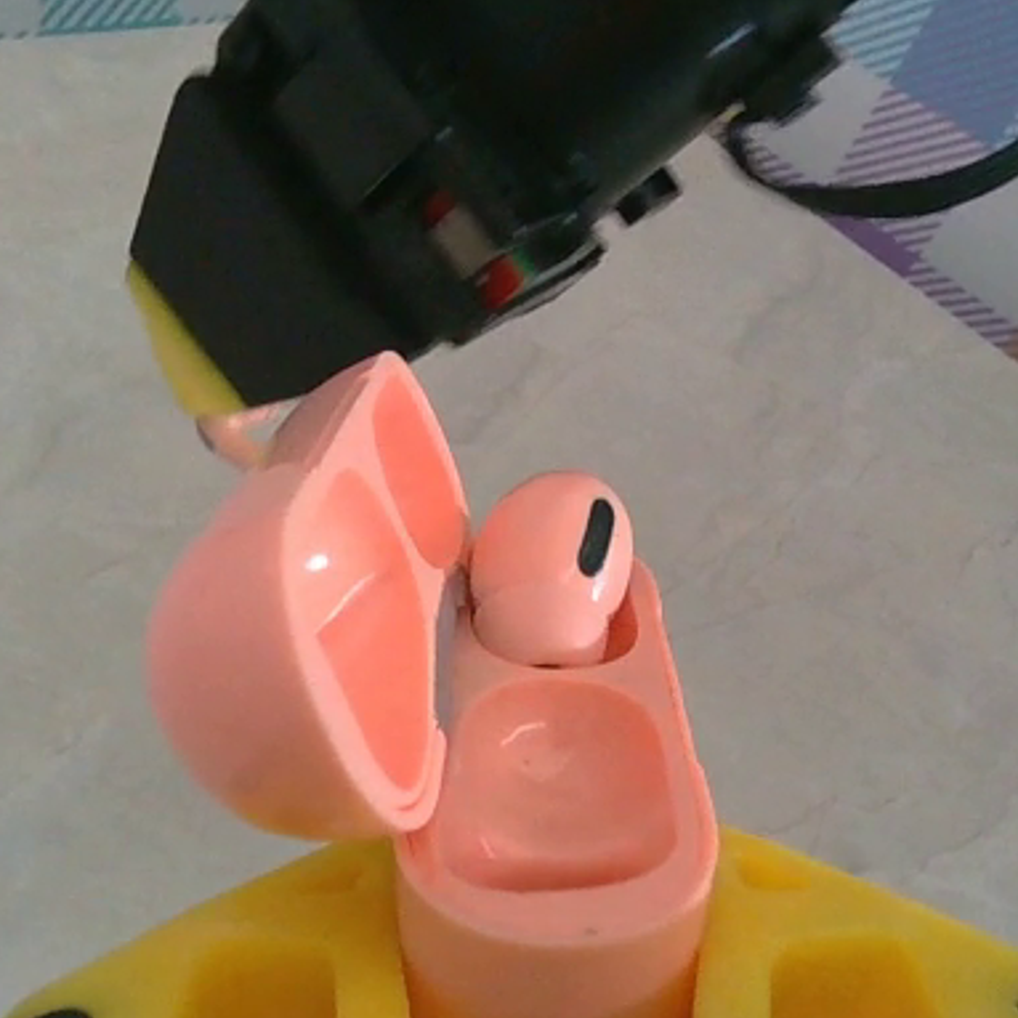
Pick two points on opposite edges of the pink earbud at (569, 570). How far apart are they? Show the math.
Real size ≈ 1.5 cm
Opposite edges: (469, 570), (631, 570)
Size in the image = 631 - 469 = 162 px
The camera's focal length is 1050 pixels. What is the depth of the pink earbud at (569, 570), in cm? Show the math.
Distance from the camera = focal length * real size / size in the image = 1050 * 1.5 / 162 = 9.7 cm
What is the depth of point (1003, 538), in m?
0.530
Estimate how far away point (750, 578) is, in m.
0.446
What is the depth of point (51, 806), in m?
0.286
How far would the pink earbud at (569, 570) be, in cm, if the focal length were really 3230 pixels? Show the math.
Distance from the camera = focal length * real size / size in the image = 3230 * 1.5 / 162 = 29.9 cm
